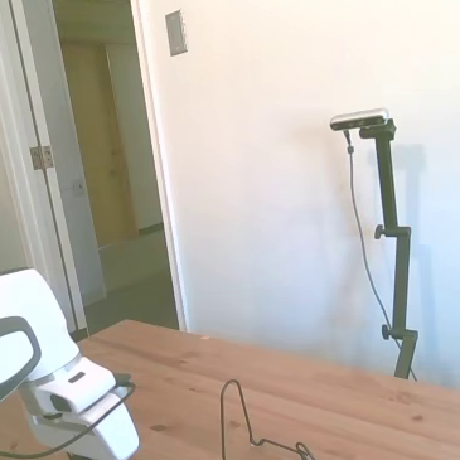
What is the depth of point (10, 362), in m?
0.529
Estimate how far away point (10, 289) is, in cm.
57.1
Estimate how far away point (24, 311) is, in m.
0.573
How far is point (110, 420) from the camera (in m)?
0.576
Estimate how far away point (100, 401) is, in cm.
58.6
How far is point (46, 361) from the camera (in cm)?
58.9
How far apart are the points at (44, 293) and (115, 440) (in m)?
0.193
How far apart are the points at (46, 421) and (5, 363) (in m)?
0.181
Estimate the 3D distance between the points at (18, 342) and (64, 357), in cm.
7.8
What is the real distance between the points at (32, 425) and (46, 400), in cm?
13.7
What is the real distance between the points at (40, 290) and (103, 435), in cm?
18.6
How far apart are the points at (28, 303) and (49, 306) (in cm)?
2.8
